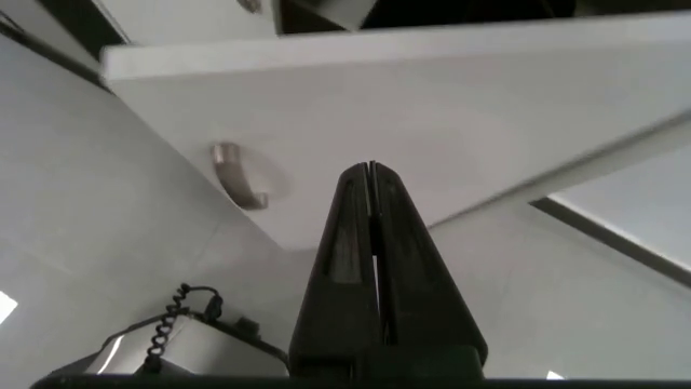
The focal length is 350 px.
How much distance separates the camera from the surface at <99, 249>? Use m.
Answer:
0.950
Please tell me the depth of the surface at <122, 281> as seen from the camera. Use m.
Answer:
0.934
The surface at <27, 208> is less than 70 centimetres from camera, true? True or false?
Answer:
false
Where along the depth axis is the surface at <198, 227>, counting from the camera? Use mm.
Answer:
970
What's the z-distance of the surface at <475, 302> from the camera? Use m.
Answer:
0.940
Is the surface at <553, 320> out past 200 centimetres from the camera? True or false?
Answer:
false
